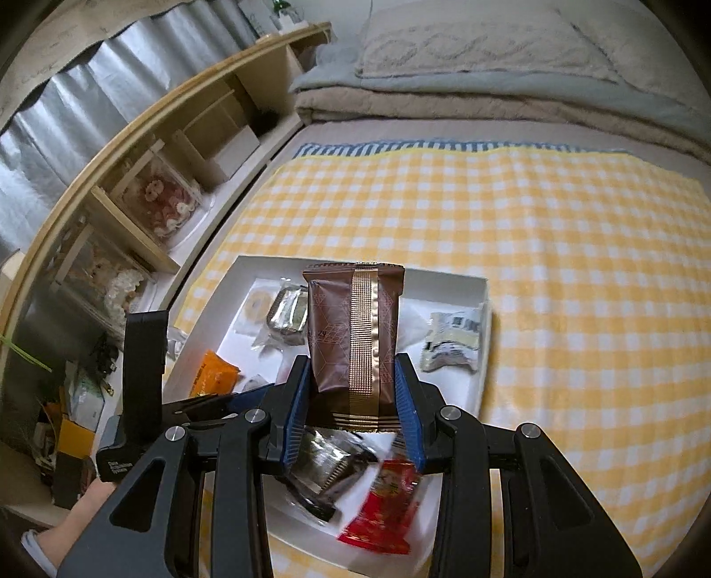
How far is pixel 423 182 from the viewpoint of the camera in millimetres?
385

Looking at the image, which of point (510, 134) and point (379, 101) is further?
point (379, 101)

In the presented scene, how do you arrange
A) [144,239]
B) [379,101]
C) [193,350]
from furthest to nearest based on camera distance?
[379,101], [144,239], [193,350]

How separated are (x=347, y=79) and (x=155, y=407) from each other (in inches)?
29.02

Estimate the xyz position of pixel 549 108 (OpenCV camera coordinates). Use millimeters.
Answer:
(445, -404, 376)

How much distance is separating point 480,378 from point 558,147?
43.4 centimetres

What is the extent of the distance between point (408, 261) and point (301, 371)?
0.245 m

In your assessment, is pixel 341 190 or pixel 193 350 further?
pixel 341 190

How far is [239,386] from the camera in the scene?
0.284 metres

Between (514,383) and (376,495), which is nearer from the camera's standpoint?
(376,495)

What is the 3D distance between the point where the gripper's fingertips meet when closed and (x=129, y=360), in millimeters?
142

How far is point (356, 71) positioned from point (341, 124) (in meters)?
0.156

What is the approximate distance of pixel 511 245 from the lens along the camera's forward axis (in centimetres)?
27.8

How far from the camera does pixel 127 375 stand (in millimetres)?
125

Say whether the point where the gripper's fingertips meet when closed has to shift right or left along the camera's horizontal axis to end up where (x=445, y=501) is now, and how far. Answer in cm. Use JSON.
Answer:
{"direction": "right", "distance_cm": 2.1}

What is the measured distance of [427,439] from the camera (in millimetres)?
67

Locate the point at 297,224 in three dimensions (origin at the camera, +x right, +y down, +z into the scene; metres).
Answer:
(-0.080, -0.104, 0.413)

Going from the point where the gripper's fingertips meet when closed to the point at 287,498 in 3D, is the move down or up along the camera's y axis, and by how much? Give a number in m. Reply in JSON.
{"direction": "down", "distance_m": 0.158}

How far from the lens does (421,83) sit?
18.90 inches

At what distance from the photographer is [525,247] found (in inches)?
10.56

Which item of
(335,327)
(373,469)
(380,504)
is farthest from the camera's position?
(373,469)

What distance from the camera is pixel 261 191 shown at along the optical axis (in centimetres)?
48.5

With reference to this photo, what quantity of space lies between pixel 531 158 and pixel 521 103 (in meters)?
0.240

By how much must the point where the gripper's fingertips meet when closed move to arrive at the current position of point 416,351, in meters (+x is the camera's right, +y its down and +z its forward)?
(0.064, 0.022, 0.122)

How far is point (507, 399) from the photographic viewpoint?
195 mm

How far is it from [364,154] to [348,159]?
0.032 metres

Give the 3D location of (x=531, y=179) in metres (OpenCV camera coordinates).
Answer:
(0.267, -0.162, 0.307)
